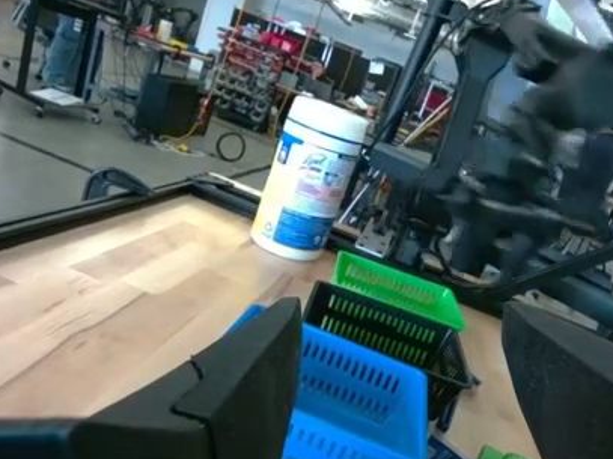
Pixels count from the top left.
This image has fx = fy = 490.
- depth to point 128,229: 628 millimeters
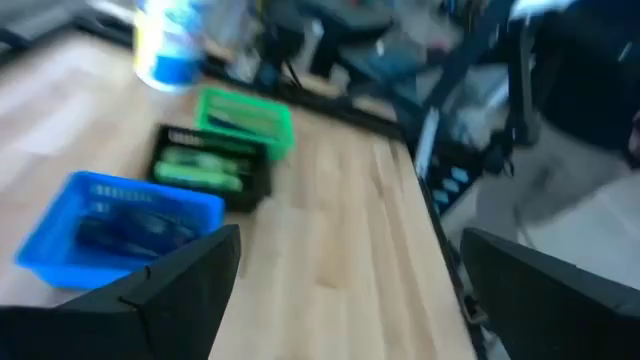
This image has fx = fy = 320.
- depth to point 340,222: 531 millimeters
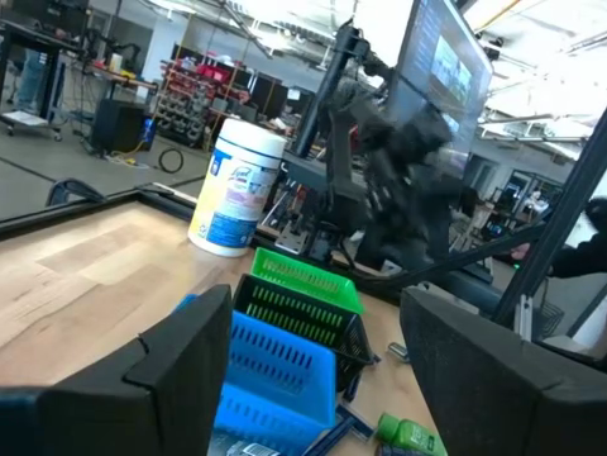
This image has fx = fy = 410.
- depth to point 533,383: 62 millimeters
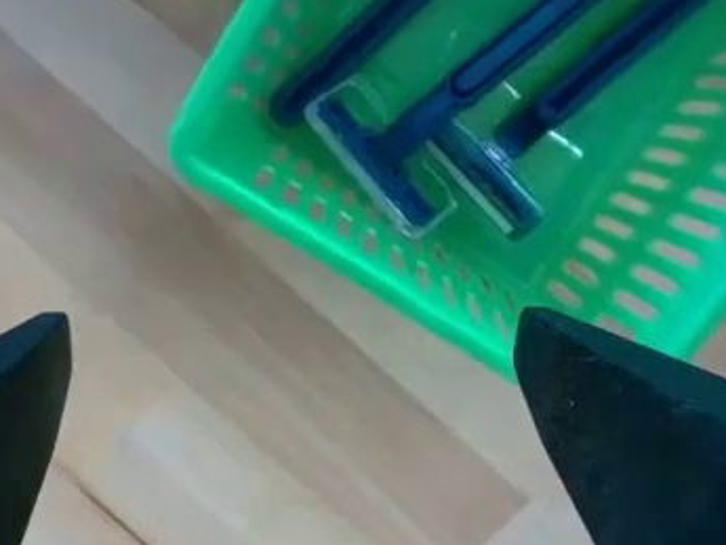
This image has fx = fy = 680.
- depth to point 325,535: 219 millimeters
